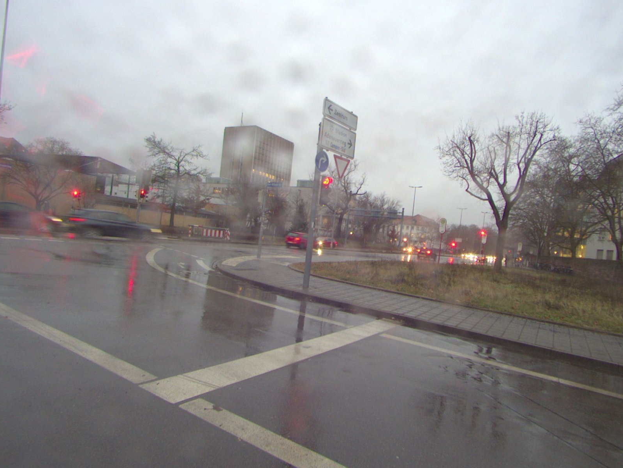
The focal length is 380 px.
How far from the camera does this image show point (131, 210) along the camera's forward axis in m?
59.8

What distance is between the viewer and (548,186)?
1763 inches

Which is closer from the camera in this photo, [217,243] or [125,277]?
[125,277]

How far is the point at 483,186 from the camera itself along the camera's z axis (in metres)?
25.1

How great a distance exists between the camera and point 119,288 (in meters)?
8.27

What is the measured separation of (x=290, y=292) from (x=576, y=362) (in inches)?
257

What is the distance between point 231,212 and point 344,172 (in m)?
68.8

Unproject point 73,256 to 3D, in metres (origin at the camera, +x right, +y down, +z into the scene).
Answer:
(-7.40, 0.68, 12.17)

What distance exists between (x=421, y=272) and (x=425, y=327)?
791 cm

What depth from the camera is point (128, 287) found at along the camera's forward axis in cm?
844

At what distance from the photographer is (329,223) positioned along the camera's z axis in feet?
223

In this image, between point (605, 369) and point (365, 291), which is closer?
point (605, 369)

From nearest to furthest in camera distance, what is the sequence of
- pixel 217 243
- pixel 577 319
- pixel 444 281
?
pixel 577 319 < pixel 444 281 < pixel 217 243

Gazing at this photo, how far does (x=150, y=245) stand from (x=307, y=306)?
12.9 meters

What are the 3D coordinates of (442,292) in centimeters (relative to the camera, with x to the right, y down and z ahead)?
(426, 182, 1227)

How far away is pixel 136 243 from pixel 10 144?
8.86 meters

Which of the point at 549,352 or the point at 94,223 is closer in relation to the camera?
the point at 549,352

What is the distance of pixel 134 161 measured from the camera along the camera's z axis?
51651mm

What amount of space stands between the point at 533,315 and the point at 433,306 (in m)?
2.55

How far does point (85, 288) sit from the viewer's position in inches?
310

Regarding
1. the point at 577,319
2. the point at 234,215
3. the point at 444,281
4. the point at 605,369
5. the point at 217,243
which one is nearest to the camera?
the point at 605,369

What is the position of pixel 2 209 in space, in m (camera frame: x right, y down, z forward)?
(-8.66, -0.67, 11.09)

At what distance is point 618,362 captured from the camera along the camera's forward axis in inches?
255
